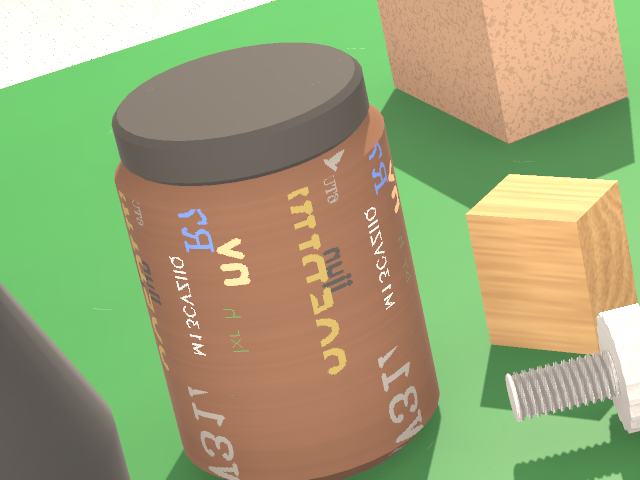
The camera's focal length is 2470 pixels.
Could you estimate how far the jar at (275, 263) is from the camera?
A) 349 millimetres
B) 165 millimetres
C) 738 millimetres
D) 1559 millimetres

C)

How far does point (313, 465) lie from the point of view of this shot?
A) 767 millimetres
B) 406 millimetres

A)

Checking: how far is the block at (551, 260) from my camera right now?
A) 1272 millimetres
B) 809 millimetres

B)

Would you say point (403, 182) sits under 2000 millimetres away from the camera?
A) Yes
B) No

A)

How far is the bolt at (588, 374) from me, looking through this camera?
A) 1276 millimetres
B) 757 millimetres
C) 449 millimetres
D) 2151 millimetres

B)

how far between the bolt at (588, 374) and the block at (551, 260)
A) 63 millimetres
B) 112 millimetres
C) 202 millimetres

A)

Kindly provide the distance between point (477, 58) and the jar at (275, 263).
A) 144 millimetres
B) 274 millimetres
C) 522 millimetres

B)

